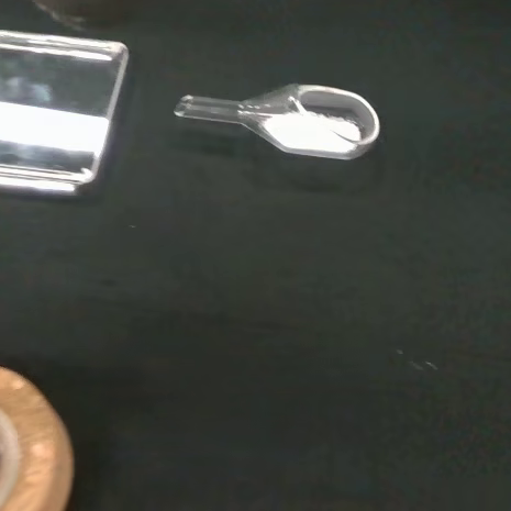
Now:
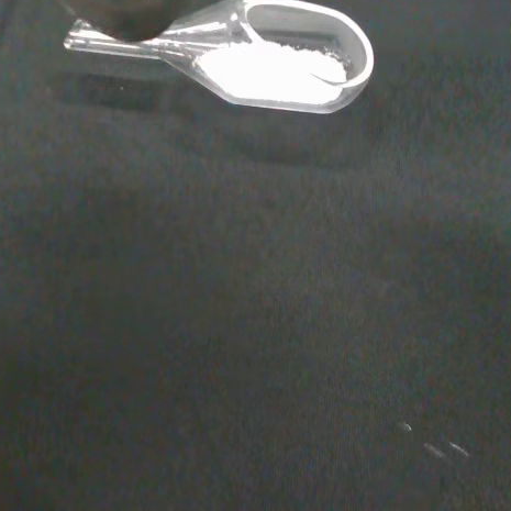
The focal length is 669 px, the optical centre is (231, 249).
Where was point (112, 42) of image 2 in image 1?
[206, 111]
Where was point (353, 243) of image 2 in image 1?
[366, 242]
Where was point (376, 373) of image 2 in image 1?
[380, 320]
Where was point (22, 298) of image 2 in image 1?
[157, 274]
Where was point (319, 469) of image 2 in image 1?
[345, 375]
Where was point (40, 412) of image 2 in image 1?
[174, 341]
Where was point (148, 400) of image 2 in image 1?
[240, 335]
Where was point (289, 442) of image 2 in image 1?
[327, 359]
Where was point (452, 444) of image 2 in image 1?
[427, 362]
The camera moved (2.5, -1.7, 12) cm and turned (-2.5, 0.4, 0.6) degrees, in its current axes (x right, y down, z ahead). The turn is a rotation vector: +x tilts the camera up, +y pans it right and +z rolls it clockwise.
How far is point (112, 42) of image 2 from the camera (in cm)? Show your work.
Same point in image 1: (206, 111)
Lens distortion: small
Without the rotation = (206, 111) rotated by (2.5, -0.4, -0.6) degrees = (199, 81)
Disparity in x = 199 - 112 = 87 px
Pixels from centre = 199 - 231 = -32 px
Depth = (focal length * move right - pixels from centre * move ahead) / disparity = (669 * 2.5 - (-32) * 12) / 87 = (1672.5 - (-384)) / 87 = 2056.5 / 87 = 23.6 cm
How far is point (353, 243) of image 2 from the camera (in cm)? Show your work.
Same point in image 1: (366, 242)
Lens distortion: small
Without the rotation = (366, 242) rotated by (2.5, -0.4, -0.6) degrees = (361, 211)
Disparity in y = 211 - 243 = -32 px
Pixels from centre = 211 - 249 = -38 px
Depth = (focal length * move down - pixels from centre * move ahead) / disparity = (669 * (-1.7) - (-38) * 12) / (-32) = (-1137.3 - (-456)) / (-32) = -681.3 / (-32) = 21.3 cm
